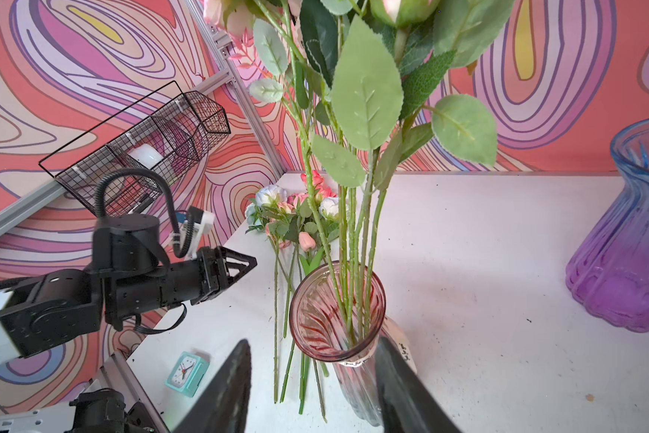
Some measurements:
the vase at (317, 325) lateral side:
Right
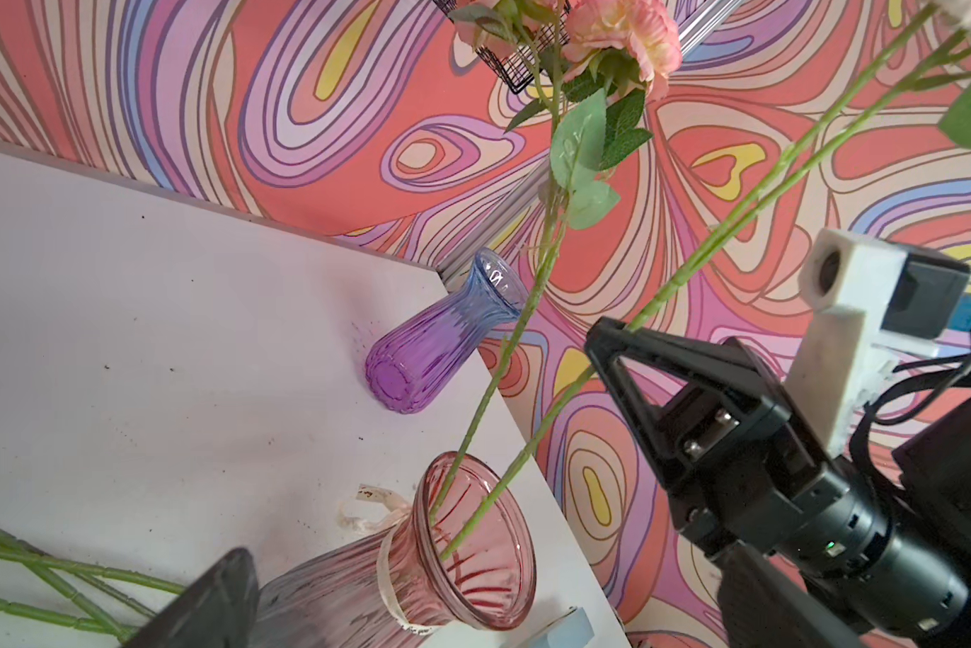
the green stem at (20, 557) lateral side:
Left
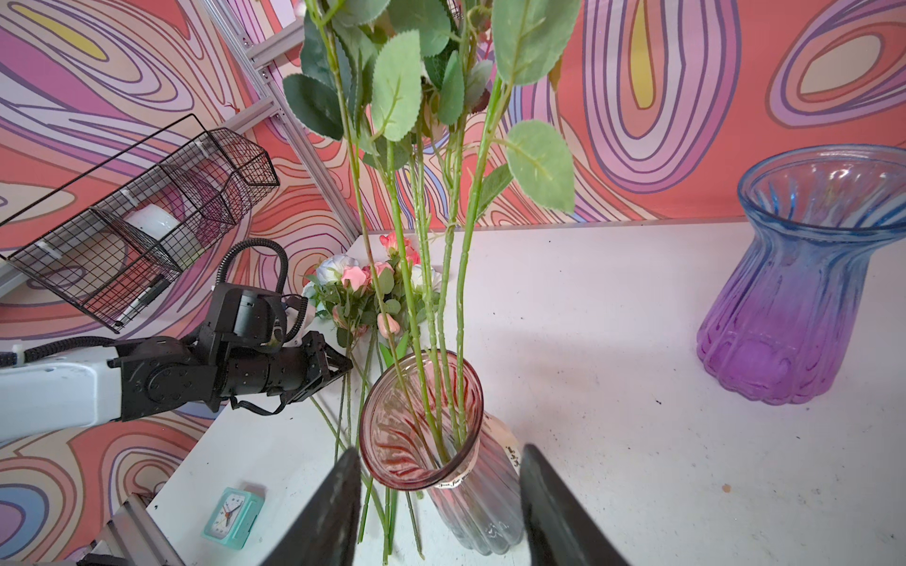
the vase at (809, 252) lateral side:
Right
